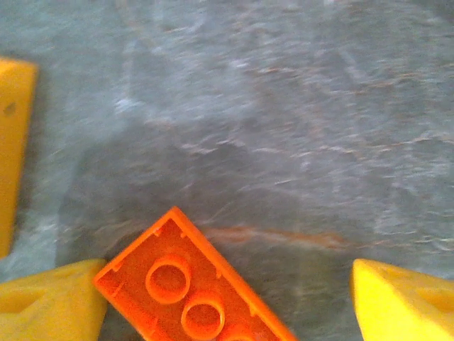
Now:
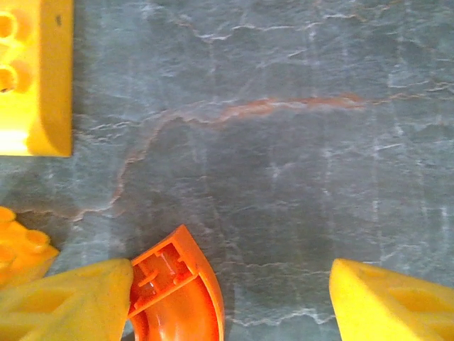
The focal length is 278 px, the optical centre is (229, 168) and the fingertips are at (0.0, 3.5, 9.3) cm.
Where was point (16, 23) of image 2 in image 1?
out of view
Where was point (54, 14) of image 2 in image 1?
[6, 103]
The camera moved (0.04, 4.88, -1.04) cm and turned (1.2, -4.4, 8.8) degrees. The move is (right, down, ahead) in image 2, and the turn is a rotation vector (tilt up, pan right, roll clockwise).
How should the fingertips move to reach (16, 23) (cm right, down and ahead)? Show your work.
Match in image 1: out of view, so can't triangulate
Depth by eye ≈ 8.5 cm
Right of the camera = (x − centre x) × depth ÷ focal length = (16 − 229) × 8.5 ÷ 278 = -6.5 cm
Down from the camera = (y − centre y) × depth ÷ focal length = (23 − 168) × 8.5 ÷ 278 = -4.4 cm
From the fingertips = (right, down, depth) − fingertips = (-6.5, -4.4, 8.5) − (0.0, 3.5, 9.3) = (-6.5, -7.9, -0.8) cm
If I closed now, would that point be between the fingertips? no
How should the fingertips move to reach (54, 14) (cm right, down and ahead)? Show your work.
Match in image 1: (6, 103)
Lens distortion: small
With the camera's turn undone = (6, 103) rotated by (-1.2, 4.4, -8.8) degrees = (33, 144)
Disparity in y = 144 − 14 = 130 px
Pixels from centre = 144 − 168 = -24 px
Depth = (focal length × move down − pixels from centre × move ahead) ÷ disparity = (278 × 4.88 − (-24) × (-1.04)) ÷ 130 = (1356.64 − 24.96) ÷ 130 = 1331.68 ÷ 130 = 10.2 cm
Right of the camera = (x − centre x) × depth ÷ focal length = (54 − 229) × 10.2 ÷ 278 = -6.4 cm
Down from the camera = (y − centre y) × depth ÷ focal length = (14 − 168) × 10.2 ÷ 278 = -5.7 cm
From the fingertips = (right, down, depth) − fingertips = (-6.4, -5.7, 10.2) − (0.0, 3.5, 9.3) = (-6.4, -9.2, 0.9) cm
If I closed now, would that point be between the fingertips? no
